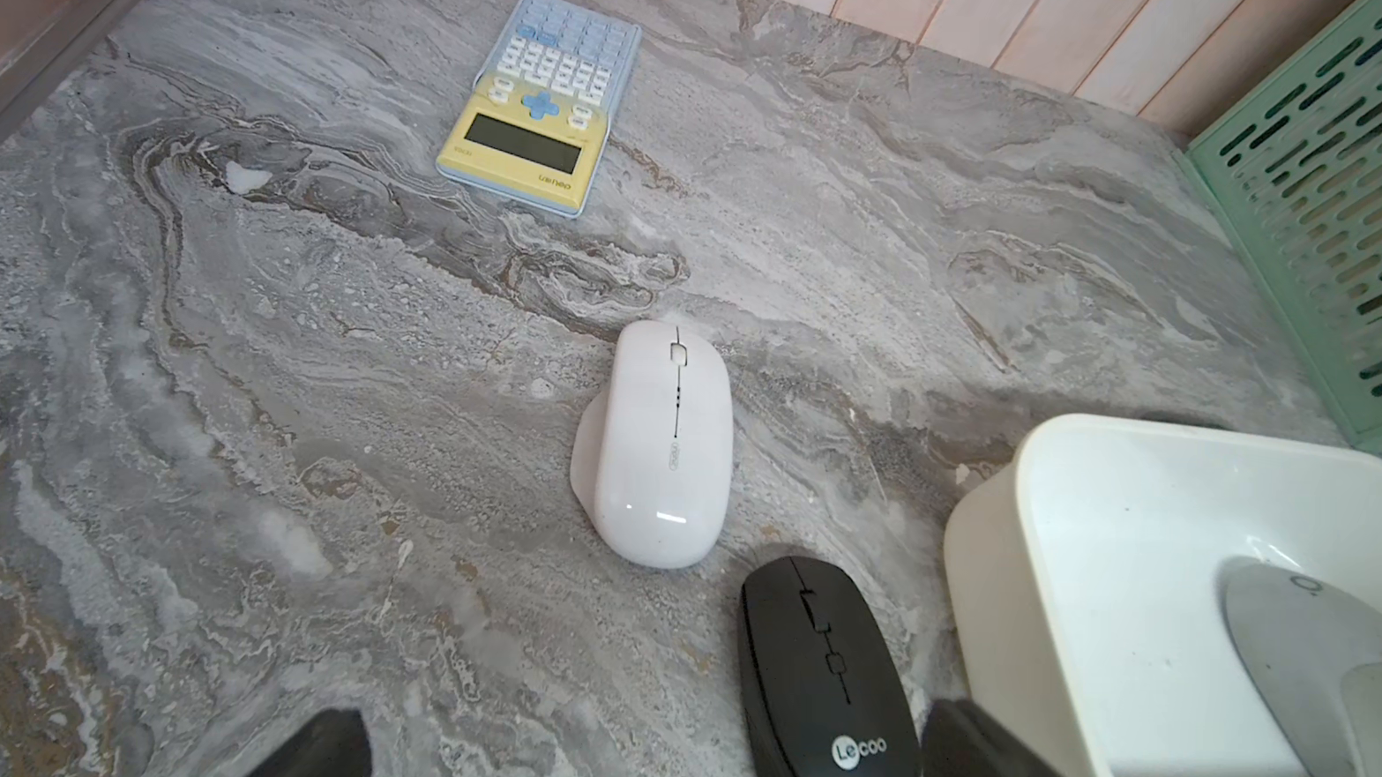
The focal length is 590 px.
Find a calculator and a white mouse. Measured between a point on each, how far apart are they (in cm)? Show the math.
Calculator: pixel (527, 139), depth ~ 32.4 cm
White mouse: pixel (651, 455), depth ~ 23.7 cm
Difference across the image ~ 16.6 cm
Depth difference = 32.4 - 23.7 = 8.7 cm
Total distance = sqrt(difference across the image**2 + depth difference**2) = sqrt(16.6**2 + 8.7**2) = 18.7 cm
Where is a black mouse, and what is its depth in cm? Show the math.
Location: (832, 738)
Edges: (747, 724), (903, 693)
Span in pixels = sqrt((903 - 747)**2 + (724 - 693)**2) = 159 px
Physical span ~ 5.8 cm
Depth = focal length * physical span / span in pixels = 590 * 5.8 / 159 = 21.5 cm
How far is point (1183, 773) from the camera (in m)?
0.247
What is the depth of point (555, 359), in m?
0.281
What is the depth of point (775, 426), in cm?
29.0
